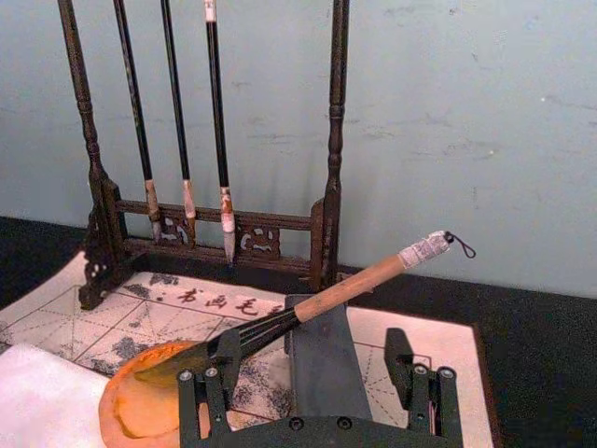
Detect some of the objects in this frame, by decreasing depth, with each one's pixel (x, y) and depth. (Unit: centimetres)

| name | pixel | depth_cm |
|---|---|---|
| dark wooden brush stand | [112, 255] | 41.2 |
| calligraphy practice mat | [150, 309] | 39.4 |
| wooden handle calligraphy brush | [228, 220] | 34.7 |
| white paper sheet | [48, 400] | 28.3 |
| wooden handle calligraphy brush | [254, 336] | 25.0 |
| dark gray rectangular block | [326, 377] | 22.3 |

